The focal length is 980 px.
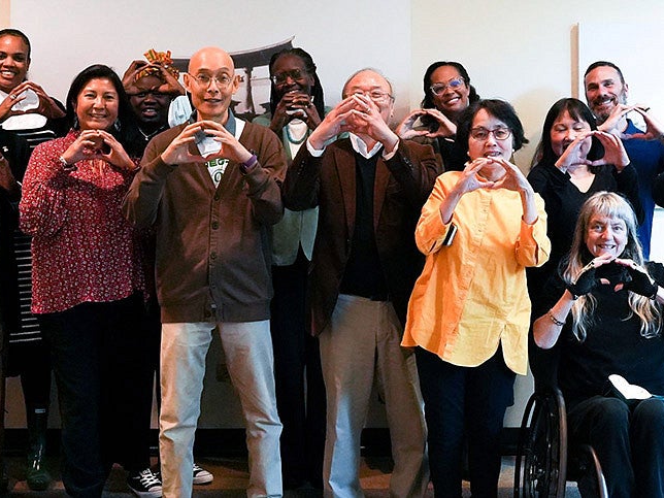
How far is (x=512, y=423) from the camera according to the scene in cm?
475

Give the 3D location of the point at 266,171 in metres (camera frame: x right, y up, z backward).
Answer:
(-0.23, 0.28, -3.47)

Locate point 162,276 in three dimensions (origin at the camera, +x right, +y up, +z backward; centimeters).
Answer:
(-61, -10, -351)

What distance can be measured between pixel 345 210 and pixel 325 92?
1206mm

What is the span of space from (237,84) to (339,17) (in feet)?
3.56

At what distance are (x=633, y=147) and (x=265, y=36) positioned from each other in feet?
5.66

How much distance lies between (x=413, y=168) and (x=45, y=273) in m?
1.38

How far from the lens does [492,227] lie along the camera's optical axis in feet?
11.3

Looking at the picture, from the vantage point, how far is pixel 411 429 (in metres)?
3.58

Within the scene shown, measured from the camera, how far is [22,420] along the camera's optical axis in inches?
182

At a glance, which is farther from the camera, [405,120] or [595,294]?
[405,120]

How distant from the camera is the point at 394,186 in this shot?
3.54 meters

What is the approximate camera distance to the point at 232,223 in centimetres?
349

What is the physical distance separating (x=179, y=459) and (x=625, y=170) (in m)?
1.99

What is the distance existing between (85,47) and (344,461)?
7.49ft

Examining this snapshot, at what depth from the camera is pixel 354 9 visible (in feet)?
15.0

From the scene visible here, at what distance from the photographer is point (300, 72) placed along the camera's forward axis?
4021mm

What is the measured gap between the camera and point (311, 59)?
14.2ft

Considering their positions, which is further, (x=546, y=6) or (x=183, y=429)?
(x=546, y=6)

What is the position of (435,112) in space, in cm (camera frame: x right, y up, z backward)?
(43, 56, -403)

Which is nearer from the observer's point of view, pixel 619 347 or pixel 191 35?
pixel 619 347
